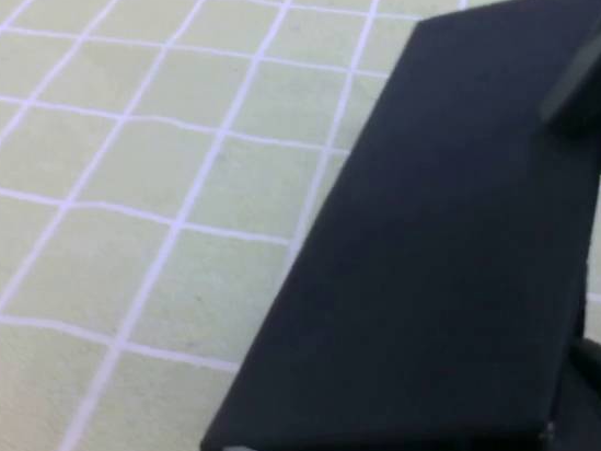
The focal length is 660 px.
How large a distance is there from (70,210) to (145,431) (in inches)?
3.38

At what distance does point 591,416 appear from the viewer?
0.275 feet

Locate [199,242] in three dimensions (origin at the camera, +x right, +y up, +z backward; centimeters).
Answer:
(-3.2, -0.5, -21.0)

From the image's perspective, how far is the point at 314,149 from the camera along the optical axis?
23.9 cm

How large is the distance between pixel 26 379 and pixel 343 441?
12.3 cm

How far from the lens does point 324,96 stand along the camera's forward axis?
0.260m

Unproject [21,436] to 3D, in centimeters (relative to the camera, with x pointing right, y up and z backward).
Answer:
(-7.1, -5.4, -16.7)

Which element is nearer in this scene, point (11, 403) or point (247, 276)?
point (11, 403)

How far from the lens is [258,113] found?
25.3 centimetres

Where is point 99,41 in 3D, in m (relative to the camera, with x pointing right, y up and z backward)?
(-0.086, 0.079, -0.287)

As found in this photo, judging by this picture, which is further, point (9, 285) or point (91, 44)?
point (91, 44)

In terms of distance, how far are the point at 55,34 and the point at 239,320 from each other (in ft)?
0.570

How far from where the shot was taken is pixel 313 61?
27.5 centimetres

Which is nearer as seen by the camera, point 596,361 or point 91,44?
point 596,361

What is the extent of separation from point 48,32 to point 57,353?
6.57 inches

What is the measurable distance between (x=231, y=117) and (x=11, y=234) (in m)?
0.088

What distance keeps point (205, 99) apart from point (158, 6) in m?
0.074

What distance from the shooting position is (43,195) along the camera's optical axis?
0.225 m

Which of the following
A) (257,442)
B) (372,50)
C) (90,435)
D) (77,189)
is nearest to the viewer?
(257,442)

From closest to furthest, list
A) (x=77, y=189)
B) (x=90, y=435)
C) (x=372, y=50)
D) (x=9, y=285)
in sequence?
(x=90, y=435)
(x=9, y=285)
(x=77, y=189)
(x=372, y=50)

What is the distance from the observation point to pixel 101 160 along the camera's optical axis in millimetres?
236

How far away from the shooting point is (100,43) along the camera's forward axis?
0.938ft

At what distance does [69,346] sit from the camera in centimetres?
18.5
